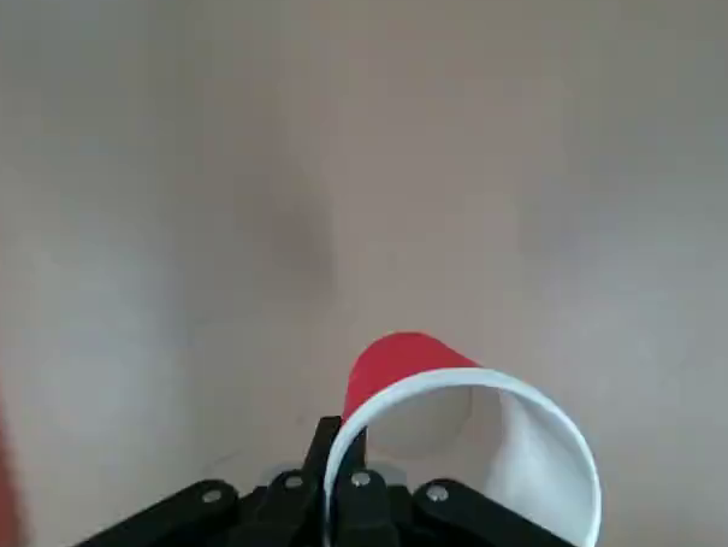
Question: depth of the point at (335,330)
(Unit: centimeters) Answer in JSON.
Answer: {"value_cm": 33.3}

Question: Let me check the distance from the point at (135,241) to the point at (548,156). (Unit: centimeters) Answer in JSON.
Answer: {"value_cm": 28.7}

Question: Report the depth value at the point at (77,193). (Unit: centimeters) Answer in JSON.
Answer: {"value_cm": 32.4}

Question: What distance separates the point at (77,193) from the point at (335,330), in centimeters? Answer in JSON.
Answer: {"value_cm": 20.3}

